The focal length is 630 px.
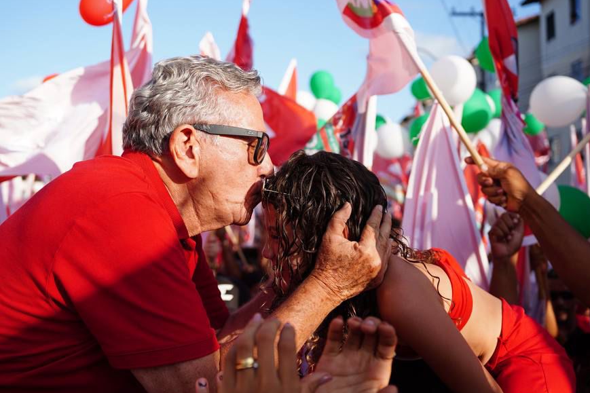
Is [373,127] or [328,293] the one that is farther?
[373,127]

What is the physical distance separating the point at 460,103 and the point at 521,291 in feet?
9.28

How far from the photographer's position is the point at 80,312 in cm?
161

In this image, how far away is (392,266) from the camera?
2028 millimetres

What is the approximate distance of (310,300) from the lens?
175cm

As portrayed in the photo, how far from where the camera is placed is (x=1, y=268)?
5.65 ft

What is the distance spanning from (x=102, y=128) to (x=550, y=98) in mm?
5187

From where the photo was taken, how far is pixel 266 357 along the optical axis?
1133 mm

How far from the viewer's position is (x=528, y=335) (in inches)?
95.8

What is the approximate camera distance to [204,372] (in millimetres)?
1570

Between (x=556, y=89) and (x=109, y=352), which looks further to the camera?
(x=556, y=89)

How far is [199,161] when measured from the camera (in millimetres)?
2067

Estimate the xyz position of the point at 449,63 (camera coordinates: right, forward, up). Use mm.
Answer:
(1622, 6886, 1398)

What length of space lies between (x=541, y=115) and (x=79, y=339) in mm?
7164

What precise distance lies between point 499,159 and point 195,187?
292 cm

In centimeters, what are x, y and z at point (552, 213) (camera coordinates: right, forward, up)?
(112, 285, -8)

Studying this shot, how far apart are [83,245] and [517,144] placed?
3.39 m

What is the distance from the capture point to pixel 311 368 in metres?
2.24

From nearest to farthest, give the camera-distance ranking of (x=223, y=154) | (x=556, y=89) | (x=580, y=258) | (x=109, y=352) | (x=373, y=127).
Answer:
(x=109, y=352) → (x=223, y=154) → (x=580, y=258) → (x=373, y=127) → (x=556, y=89)

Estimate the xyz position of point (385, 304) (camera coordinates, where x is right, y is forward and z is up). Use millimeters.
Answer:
(278, 1978, -335)

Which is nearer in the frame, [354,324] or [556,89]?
[354,324]

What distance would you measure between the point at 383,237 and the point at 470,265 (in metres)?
2.30

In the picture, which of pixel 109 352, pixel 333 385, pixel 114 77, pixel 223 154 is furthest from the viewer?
pixel 114 77
